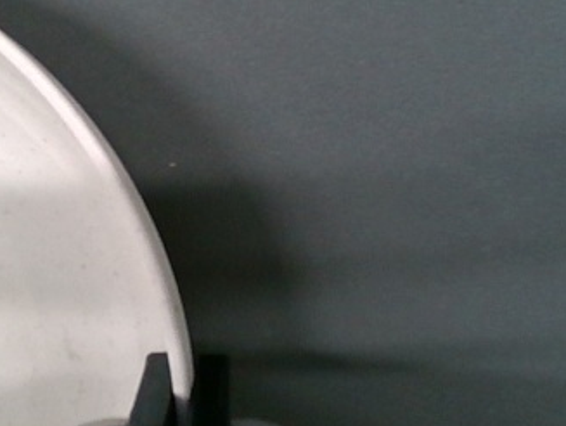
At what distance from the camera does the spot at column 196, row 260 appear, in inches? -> 6.8 in.
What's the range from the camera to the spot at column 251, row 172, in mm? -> 163 mm.
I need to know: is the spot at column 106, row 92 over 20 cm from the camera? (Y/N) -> N.
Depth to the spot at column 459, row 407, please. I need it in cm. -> 17.5 cm.
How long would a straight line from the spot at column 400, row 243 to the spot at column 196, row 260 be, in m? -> 0.051 m.
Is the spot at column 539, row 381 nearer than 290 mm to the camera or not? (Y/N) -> Y.
